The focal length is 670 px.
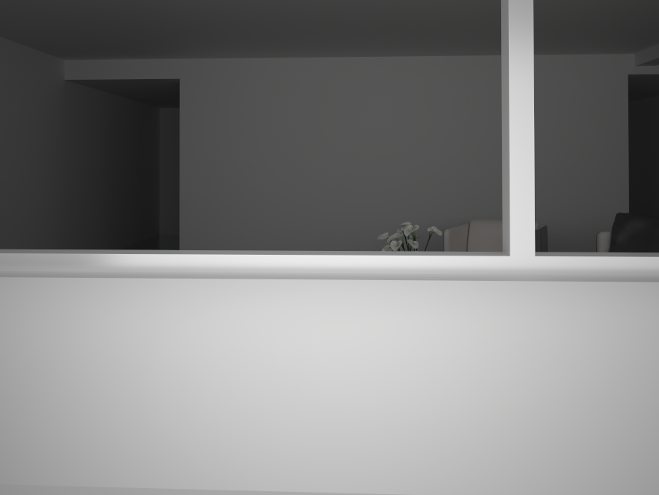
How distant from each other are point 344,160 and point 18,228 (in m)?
3.61

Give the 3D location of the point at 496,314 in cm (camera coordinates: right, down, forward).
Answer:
(62, 24, 258)

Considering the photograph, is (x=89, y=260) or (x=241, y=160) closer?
(x=89, y=260)

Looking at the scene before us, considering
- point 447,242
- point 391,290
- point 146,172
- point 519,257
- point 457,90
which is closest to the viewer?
point 519,257

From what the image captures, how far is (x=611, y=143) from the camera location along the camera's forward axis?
772cm

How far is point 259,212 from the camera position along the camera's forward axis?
7955 mm

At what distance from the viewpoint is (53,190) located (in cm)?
771

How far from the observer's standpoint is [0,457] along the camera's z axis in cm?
271

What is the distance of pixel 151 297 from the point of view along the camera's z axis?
8.58 ft

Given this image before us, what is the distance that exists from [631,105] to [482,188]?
15.6 feet

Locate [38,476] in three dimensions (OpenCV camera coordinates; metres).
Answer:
(-1.12, 0.87, 2.71)

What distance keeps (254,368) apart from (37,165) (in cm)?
565

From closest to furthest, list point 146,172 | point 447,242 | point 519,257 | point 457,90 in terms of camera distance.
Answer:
point 519,257
point 447,242
point 457,90
point 146,172

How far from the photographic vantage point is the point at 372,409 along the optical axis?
8.65 ft

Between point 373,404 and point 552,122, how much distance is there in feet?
19.6

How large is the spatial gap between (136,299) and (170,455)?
0.60m

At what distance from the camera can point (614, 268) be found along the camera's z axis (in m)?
2.23

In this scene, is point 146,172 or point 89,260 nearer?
point 89,260

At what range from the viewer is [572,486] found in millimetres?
2642

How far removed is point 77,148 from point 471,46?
16.2ft

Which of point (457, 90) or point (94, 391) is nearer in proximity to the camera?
point (94, 391)

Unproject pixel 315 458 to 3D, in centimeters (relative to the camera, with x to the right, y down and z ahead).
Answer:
(-5, 78, 266)

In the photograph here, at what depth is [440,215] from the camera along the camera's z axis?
7.89 metres
